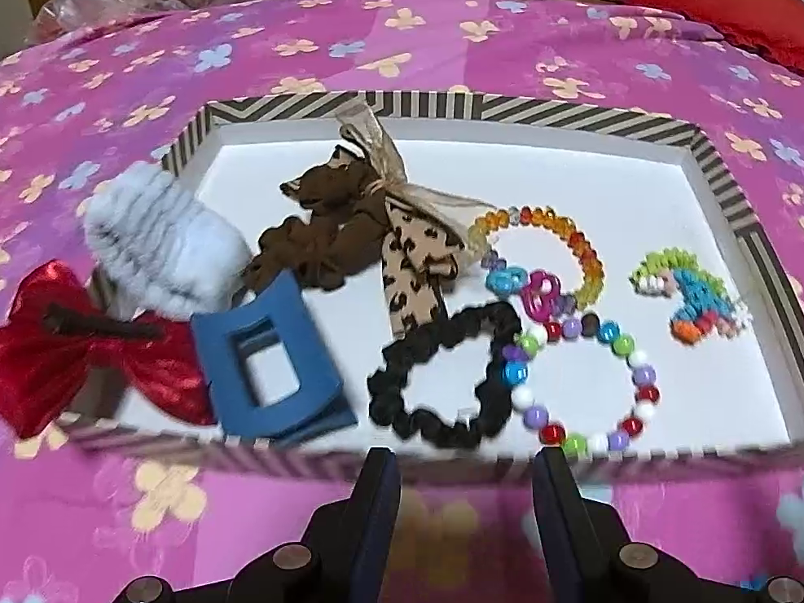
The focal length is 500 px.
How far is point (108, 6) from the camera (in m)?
0.484
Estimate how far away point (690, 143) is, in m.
0.298
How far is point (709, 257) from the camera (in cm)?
26.4
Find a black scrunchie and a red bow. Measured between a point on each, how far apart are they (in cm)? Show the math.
Black scrunchie: pixel (497, 317), depth ~ 20.6 cm
Red bow: pixel (58, 327), depth ~ 14.7 cm
Difference across the image ~ 17.2 cm
Depth difference = 20.6 - 14.7 = 5.9 cm
Total distance = sqrt(difference across the image**2 + depth difference**2) = sqrt(17.2**2 + 5.9**2) = 18.2 cm
